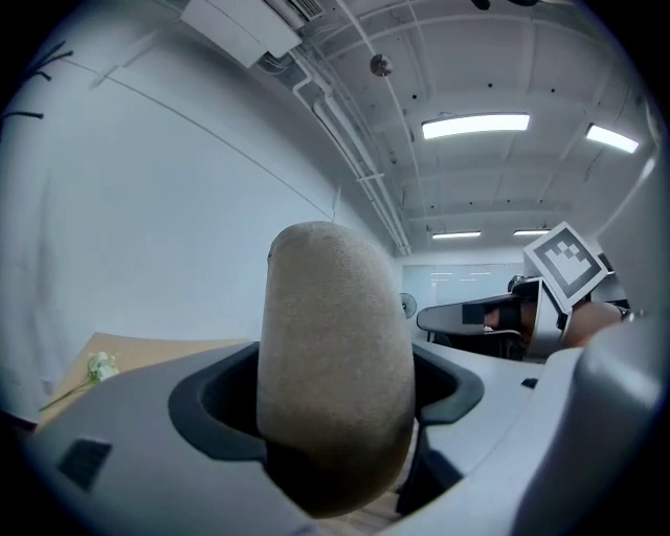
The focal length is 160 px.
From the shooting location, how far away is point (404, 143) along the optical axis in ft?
8.193

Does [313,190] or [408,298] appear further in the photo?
[408,298]

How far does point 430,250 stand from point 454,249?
88.0cm

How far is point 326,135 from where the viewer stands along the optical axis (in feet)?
6.781

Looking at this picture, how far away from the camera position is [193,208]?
0.817m

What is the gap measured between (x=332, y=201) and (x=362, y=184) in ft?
1.887

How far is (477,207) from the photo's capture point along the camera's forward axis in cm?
368.8

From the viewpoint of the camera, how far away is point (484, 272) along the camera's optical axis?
419.4cm

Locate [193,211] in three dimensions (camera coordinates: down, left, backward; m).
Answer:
(-0.354, 0.950, -0.819)

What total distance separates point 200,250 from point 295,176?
1.254 m

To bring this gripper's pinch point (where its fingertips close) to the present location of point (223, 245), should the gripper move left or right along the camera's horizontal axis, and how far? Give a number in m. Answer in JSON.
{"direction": "left", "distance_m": 0.830}

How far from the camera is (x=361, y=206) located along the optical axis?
10.505 ft

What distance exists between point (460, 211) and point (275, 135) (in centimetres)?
512.9

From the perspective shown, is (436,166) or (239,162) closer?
(239,162)

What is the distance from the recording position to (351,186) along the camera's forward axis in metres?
2.804

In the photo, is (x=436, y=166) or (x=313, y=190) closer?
(x=313, y=190)

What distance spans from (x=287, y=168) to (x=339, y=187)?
1.073m

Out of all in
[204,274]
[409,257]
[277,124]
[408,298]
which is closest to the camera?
[204,274]

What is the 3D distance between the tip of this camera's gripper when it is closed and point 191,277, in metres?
1.190

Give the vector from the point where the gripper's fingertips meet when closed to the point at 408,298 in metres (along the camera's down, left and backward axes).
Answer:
(1.116, -2.504, -5.052)

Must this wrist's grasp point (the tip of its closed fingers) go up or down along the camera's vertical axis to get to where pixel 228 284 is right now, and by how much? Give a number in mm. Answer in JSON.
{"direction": "down", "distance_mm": 89}

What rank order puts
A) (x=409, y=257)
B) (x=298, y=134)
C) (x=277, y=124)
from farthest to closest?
(x=409, y=257) → (x=298, y=134) → (x=277, y=124)

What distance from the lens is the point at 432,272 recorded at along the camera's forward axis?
5.186 m

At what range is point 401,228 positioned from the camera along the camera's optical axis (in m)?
3.719

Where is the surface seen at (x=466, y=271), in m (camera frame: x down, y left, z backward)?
(0.223, -4.445, -4.550)

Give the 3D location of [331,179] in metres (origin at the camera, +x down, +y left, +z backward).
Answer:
(-1.299, 0.072, -2.240)

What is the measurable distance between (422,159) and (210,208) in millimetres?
3775
